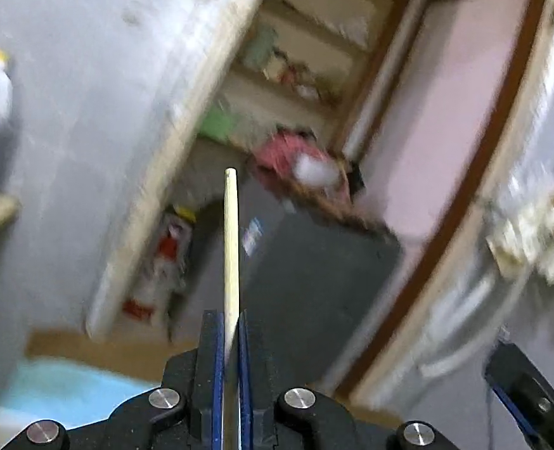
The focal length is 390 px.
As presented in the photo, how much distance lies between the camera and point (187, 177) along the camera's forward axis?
1900 millimetres

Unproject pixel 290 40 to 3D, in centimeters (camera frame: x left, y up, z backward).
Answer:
(-9.3, 96.3, -188.0)

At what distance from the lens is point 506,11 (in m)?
1.114

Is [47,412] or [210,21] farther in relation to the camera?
[210,21]

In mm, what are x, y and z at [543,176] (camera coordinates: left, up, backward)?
(-623, 108, -743)

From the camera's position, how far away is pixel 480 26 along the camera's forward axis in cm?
125.4

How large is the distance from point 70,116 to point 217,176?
136.8 centimetres

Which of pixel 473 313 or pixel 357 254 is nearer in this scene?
pixel 473 313

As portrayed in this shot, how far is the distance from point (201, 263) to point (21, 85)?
3.665 feet

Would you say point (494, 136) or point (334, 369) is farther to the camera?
point (334, 369)

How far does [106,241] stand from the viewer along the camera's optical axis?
66.3 cm

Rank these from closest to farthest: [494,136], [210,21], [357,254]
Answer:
[210,21] → [494,136] → [357,254]

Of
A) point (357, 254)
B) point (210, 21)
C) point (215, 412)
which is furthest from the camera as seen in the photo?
point (357, 254)

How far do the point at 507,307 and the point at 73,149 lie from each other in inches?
36.90

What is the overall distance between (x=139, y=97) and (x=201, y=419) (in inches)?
24.24

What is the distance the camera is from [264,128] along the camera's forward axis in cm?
196.9

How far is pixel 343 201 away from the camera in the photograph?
1.409 meters

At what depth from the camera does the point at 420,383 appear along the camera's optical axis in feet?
3.136

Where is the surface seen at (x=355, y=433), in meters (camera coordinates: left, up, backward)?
(-0.017, -0.043, -0.071)

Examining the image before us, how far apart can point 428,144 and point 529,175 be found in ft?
2.150

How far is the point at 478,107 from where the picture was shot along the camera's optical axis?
117.9cm

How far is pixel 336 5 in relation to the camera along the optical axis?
6.105 ft

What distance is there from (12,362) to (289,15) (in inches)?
74.62
